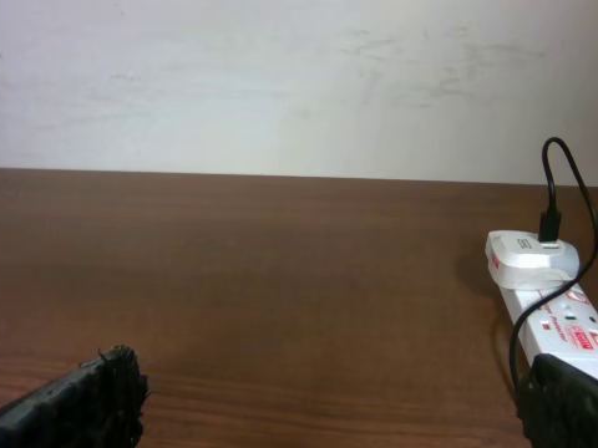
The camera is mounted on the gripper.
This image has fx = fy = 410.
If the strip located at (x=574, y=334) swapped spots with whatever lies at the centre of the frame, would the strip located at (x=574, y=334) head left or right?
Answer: left
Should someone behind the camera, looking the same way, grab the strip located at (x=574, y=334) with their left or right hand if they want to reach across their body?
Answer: left
